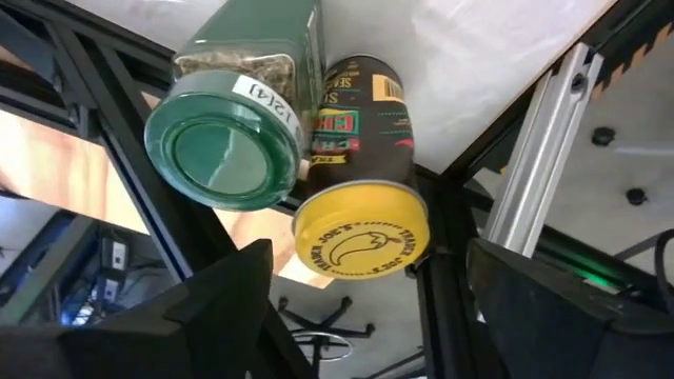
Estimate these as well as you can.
From the lens, the yellow-lidded jar at (358, 227) is about 4.4 inches away.
Between the spot at (44, 87) and the green-lidded jar at (220, 142), the lens is nearest to the green-lidded jar at (220, 142).
In the depth comparison of the spot at (198, 84) and the spot at (372, 95), the closer one is the spot at (198, 84).
The real-world distance between the green-lidded jar at (220, 142) and the spot at (44, 87) is approximately 7.3 inches.
Comparing how far the spot at (266, 115) and the spot at (17, 184) are from the camera, the nearer is the spot at (266, 115).
The distance of the spot at (266, 115) from the yellow-lidded jar at (358, 227) is about 1.8 inches.
Between the spot at (589, 334) and the spot at (452, 111), the one that lies farther from the camera is the spot at (452, 111).
